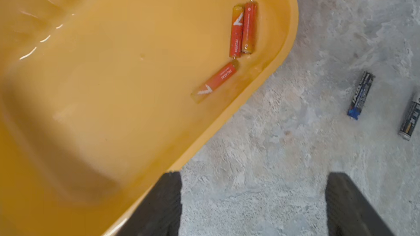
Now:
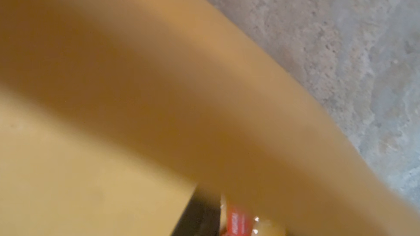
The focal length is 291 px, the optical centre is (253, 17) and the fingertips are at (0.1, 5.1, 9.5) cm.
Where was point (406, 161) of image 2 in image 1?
[312, 54]
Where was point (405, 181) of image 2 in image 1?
[316, 69]
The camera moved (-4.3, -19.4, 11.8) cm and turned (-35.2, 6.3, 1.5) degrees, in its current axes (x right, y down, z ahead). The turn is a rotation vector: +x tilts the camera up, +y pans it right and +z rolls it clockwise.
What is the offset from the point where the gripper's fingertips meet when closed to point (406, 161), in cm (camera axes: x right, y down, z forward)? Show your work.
Same point in image 1: (312, 54)
Lens distortion: small
Corrected for the turn = (312, 54) rotated by (35.2, -6.3, -1.5) degrees = (282, -138)
Disparity in y = -138 - 161 = -299 px
Pixels from centre = -138 - 17 = -155 px
Depth = (focal length * move down - pixels from centre * move ahead) / disparity = (291 * (-19.4) - (-155) * 11.8) / (-299) = (-5645.4 - (-1829)) / (-299) = -3816.4 / (-299) = 12.8 cm
Right of the camera ≈ 6.8 cm
Down from the camera ≈ 5.9 cm
Offset = (right, down, depth) - fingertips = (6.8, 5.9, 12.8) - (0.1, 5.1, 9.5) = (6.7, 0.8, 3.3) cm
Between the fingers? no
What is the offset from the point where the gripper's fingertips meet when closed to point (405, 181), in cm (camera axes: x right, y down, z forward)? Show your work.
Same point in image 1: (316, 69)
Lens distortion: small
Corrected for the turn = (316, 69) rotated by (35.2, -6.3, -1.5) degrees = (285, -120)
Disparity in y = -120 - 181 = -301 px
Pixels from centre = -120 - 17 = -137 px
Depth = (focal length * move down - pixels from centre * move ahead) / disparity = (291 * (-19.4) - (-137) * 11.8) / (-301) = (-5645.4 - (-1616.6)) / (-301) = -4028.8 / (-301) = 13.4 cm
Right of the camera ≈ 7.1 cm
Down from the camera ≈ 7.0 cm
Offset = (right, down, depth) - fingertips = (7.1, 7.0, 13.4) - (0.1, 5.1, 9.5) = (7.0, 1.9, 3.9) cm
Between the fingers? no
